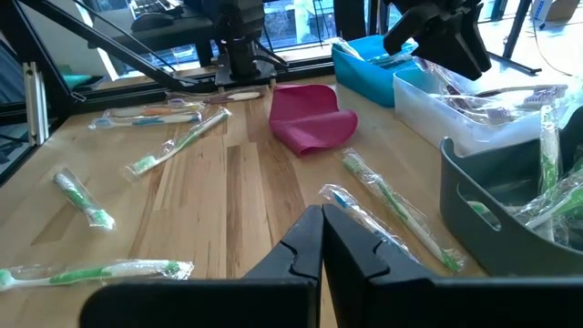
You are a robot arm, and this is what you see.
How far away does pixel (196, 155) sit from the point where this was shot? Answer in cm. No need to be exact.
43 centimetres or so.
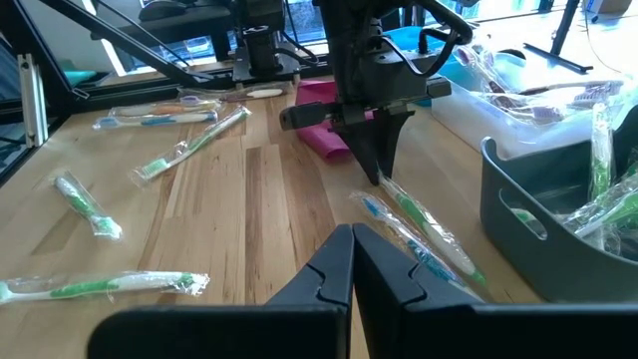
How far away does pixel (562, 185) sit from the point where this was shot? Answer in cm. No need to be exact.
31 centimetres or so.
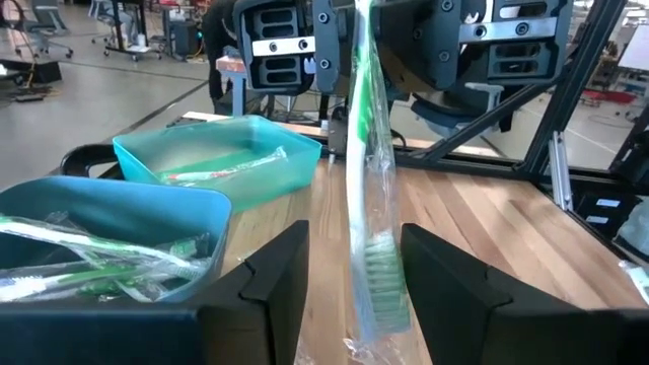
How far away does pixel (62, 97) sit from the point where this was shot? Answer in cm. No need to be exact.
346 centimetres or so.
